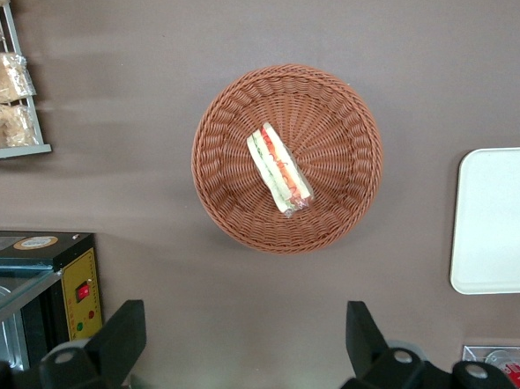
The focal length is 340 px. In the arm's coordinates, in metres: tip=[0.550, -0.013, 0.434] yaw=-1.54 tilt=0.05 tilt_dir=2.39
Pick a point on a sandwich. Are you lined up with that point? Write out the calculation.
Sandwich: at (278, 170)
Where the gripper would land: (271, 188)
Offset right in the image ≈ 0.011 m
Offset up in the image ≈ 0.025 m
Image right, in the arm's axes = (cos(yaw), sin(yaw)) = (cos(-1.54), sin(-1.54)) = (0.031, -1.000)
Image up, in the arm's axes = (-sin(yaw), cos(yaw)) = (1.000, 0.031)
Move = offset right · image right + offset up · image up = 0.011 · (0.031, -1.000) + 0.025 · (1.000, 0.031) = (0.025, -0.010) m
Target = tip + move = (0.550, -0.013) + (0.025, -0.010) = (0.575, -0.023) m
Distance to move = √(0.025² + (-0.010)²) = 0.027 m
Lined up (within 0.02 m)? 0.027 ≥ 0.02, so no
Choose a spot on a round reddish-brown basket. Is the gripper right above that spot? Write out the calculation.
Round reddish-brown basket: at (342, 218)
Where the gripper would land: (271, 188)
Offset right in the image ≈ 0.113 m
Offset up in the image ≈ -0.064 m
Image right, in the arm's axes = (cos(yaw), sin(yaw)) = (cos(-1.54), sin(-1.54)) = (0.031, -1.000)
Image up, in the arm's axes = (-sin(yaw), cos(yaw)) = (1.000, 0.031)
Move = offset right · image right + offset up · image up = 0.113 · (0.031, -1.000) + (-0.064) · (1.000, 0.031) = (-0.060, -0.115) m
Target = tip + move = (0.550, -0.013) + (-0.060, -0.115) = (0.490, -0.128) m
Distance to move = √((-0.060)² + (-0.115)²) = 0.130 m
Lined up (within 0.02 m)? 0.130 ≥ 0.02, so no
